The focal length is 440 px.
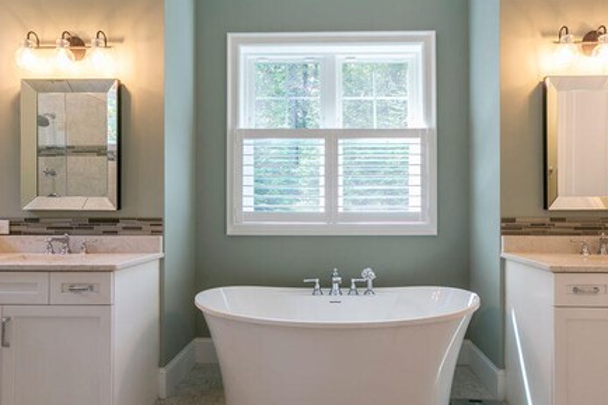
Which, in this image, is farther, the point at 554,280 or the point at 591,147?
the point at 591,147

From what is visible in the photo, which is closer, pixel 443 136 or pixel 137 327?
pixel 137 327

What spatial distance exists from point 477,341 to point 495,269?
2.08 ft

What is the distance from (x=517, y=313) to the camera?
243cm

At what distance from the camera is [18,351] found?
2.02 metres

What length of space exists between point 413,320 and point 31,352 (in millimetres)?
1827

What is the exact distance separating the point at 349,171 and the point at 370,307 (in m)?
0.99

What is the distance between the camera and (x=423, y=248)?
10.4ft

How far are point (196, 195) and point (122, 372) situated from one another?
140 cm

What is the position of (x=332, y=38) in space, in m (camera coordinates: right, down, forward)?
(0.21, -1.19, 3.23)

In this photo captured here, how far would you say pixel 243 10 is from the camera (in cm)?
325

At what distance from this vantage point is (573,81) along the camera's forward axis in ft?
8.59

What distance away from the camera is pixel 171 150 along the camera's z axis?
2748 millimetres

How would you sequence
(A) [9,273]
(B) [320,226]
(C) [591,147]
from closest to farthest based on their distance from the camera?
(A) [9,273]
(C) [591,147]
(B) [320,226]

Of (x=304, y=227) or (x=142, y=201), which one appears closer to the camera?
(x=142, y=201)

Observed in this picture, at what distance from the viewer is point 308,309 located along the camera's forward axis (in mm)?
2905

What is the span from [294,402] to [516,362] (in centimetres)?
127

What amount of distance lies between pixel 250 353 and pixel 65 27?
2243 mm

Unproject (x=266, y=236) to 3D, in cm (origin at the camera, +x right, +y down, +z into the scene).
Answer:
(-27, 25, 319)

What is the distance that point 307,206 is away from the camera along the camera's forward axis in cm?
320

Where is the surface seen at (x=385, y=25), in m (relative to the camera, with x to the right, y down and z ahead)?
(0.59, -1.27, 3.23)

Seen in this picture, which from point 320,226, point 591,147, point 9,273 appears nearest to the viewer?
point 9,273

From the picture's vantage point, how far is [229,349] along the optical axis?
7.27 feet
